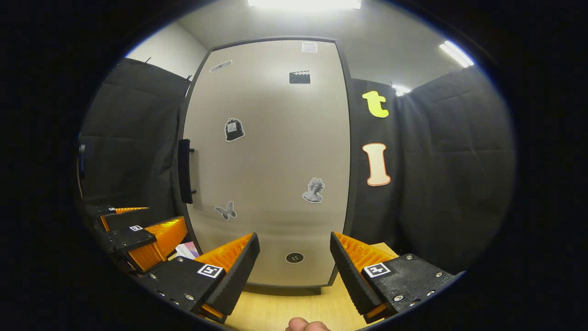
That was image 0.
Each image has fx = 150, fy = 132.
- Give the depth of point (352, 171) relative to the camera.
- 25.0 cm
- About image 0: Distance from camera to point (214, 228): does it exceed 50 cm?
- nope
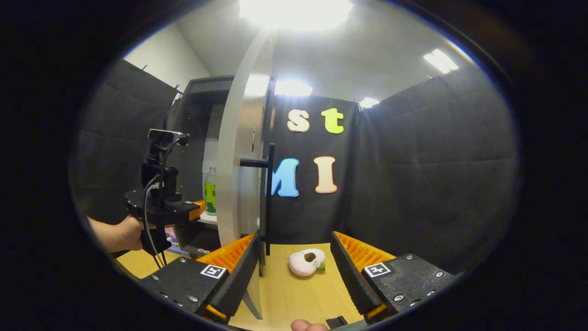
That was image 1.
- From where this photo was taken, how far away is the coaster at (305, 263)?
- 51.8 cm
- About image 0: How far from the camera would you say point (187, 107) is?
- 24.6 cm
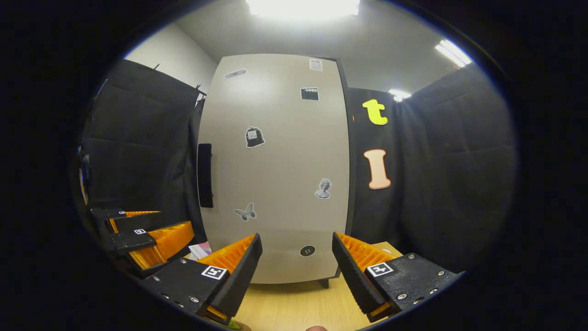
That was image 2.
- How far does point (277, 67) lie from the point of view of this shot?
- 30.8 cm
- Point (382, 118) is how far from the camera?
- 98.3 cm
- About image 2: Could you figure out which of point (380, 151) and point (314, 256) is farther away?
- point (380, 151)
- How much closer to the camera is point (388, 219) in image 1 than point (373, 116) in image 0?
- 16.6 cm
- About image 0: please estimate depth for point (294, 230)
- 26.1 cm
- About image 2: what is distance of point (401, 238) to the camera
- 74.1 cm
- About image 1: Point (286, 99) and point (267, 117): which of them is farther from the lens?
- point (286, 99)
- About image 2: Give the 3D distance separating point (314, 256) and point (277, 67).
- 58.9 cm
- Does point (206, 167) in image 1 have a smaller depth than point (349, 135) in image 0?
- nope
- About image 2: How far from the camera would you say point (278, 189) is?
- 31.3 cm
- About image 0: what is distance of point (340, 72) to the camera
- 23.9 cm
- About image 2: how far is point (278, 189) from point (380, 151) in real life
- 91.1 cm
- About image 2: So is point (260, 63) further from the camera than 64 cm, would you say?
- nope
